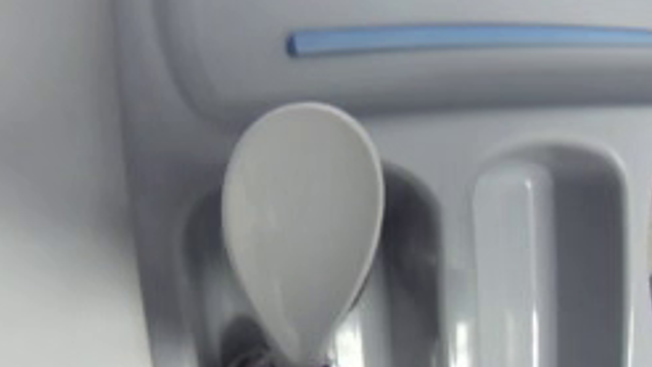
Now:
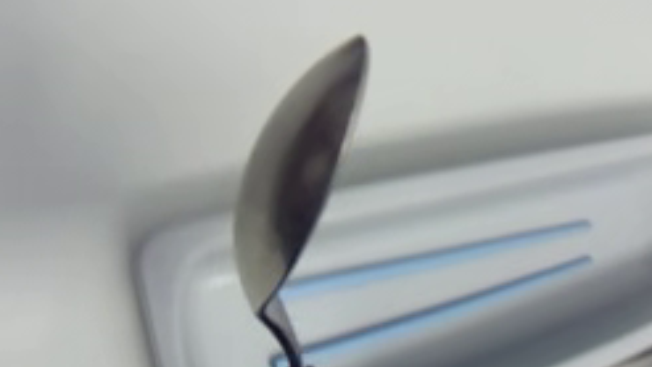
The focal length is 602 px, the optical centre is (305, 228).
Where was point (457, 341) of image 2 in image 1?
[555, 81]
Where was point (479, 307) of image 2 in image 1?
[587, 46]
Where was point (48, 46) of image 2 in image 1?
out of view
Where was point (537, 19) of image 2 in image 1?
out of view
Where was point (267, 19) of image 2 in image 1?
out of view
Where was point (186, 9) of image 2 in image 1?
out of view
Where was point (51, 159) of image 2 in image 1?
out of view
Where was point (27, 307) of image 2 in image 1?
out of view
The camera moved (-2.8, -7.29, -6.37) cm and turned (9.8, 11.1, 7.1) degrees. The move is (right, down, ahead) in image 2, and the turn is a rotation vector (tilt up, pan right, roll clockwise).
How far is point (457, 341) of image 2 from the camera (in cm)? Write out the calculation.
Match in image 1: (555, 81)
Lens distortion: too large to triangulate
Depth by eye ≈ 25.7 cm
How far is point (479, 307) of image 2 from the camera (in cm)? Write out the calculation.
Match in image 1: (587, 46)
Lens distortion: too large to triangulate
Depth by eye ≈ 26.3 cm
